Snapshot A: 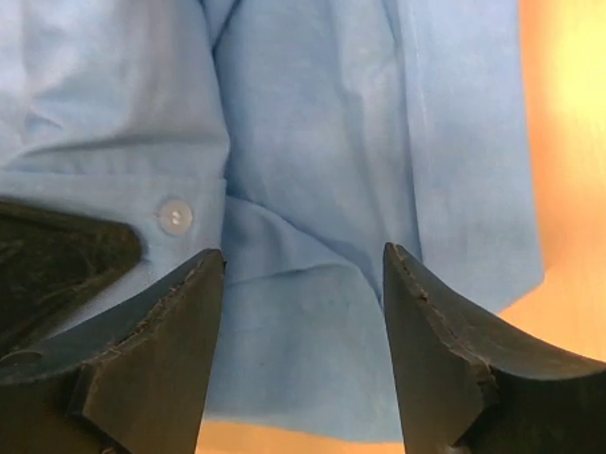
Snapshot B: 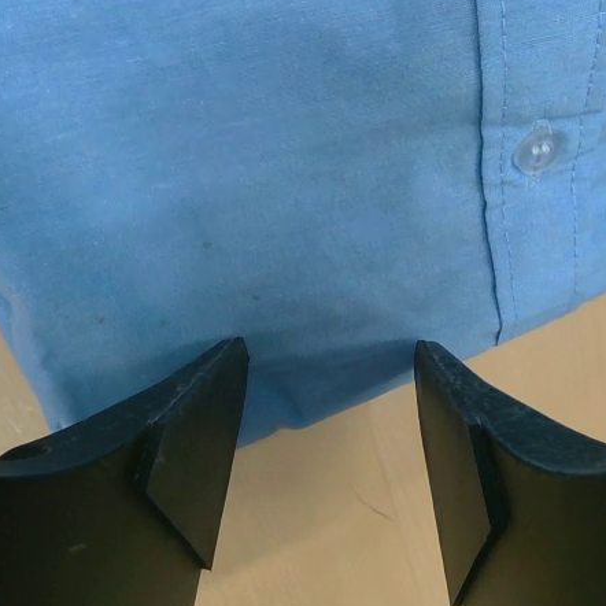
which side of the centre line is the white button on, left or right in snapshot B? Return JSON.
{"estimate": "right"}

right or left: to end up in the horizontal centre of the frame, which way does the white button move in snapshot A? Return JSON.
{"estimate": "right"}

